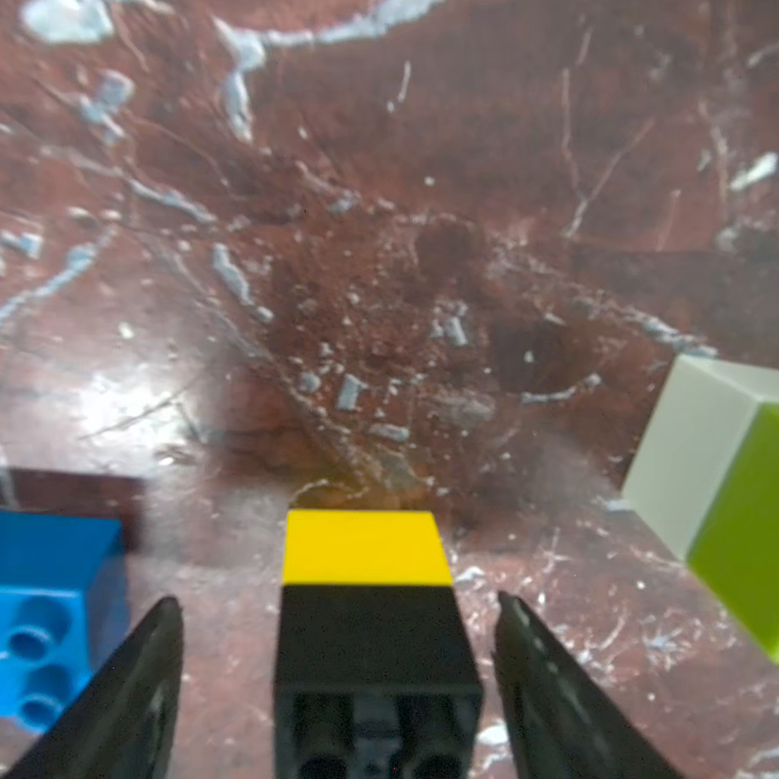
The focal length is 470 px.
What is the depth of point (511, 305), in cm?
9.1
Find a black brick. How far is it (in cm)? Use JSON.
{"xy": [374, 637], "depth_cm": 7.4}
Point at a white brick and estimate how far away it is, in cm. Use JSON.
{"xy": [697, 432], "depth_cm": 8.8}
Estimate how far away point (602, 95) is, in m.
0.079
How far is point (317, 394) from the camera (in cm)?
9.6
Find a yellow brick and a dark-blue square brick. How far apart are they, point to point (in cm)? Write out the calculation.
Yellow brick: pixel (363, 545), depth ~ 9.0 cm
Dark-blue square brick: pixel (8, 613), depth ~ 8.7 cm
Gap across the image ~ 6.7 cm
Depth gap = 9.0 - 8.7 = 0.3 cm
Total distance = sqrt(gap across the image**2 + depth gap**2) = sqrt(6.7**2 + 0.3**2) = 6.7 cm
